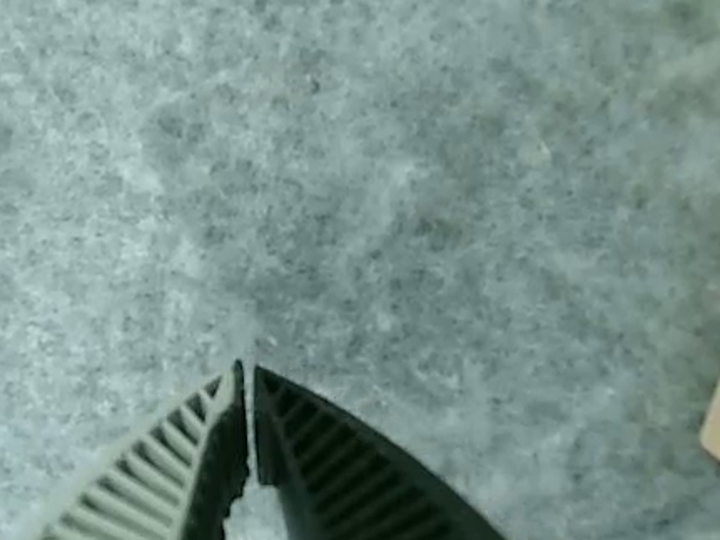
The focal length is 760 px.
Q1. Which is closest to the camera between the surface at <358, 442> and the surface at <523, 161>? Tell me briefly.
A1. The surface at <358, 442> sits closer.

Q2. Which object has the greater depth, the surface at <191, 525> or the grey desk near <296, 91>? Tell me briefly.
A2. The farther one is the grey desk near <296, 91>.

Q3. Along the viewing direction, how far away is the surface at <211, 173>? Tell me briefly.
A3. About 12.9 cm from the camera.

Q4. please estimate depth for the surface at <86, 186>
Tell me briefly.
A4. Roughly 13.0 cm from the viewpoint.

Q5. In this photo, does the surface at <214, 146> lie less than 6.8 cm from the point the shot was taken from? Reply YES or NO.
A5. NO

Q6. what depth is the surface at <49, 325> at
Tell me briefly.
A6. Roughly 13.7 cm from the viewpoint.

Q7. How far apart, point to point, are the surface at <523, 161> and the grey desk near <296, 91>? Tell me briefly.
A7. It's about 3.9 cm.

